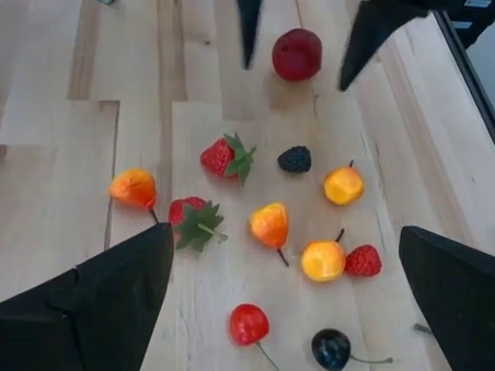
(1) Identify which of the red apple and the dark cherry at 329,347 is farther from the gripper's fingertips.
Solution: The red apple.
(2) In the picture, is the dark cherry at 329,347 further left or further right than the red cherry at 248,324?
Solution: Right.
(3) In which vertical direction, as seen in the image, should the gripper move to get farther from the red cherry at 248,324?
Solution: Up.
